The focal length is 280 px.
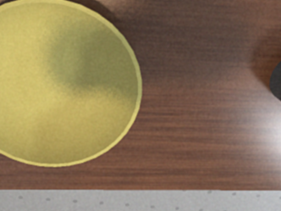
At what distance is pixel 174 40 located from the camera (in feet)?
0.765

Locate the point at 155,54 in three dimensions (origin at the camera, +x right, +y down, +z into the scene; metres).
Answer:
(0.012, -0.042, 0.236)

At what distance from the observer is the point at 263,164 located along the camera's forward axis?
1.047 feet

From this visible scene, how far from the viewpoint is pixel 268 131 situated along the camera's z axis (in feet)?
0.977

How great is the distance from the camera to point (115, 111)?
237 millimetres

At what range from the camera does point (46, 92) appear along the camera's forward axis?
231mm

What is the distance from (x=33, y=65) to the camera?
8.56 inches

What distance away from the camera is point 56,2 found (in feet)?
0.570

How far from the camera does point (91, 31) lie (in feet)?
0.667
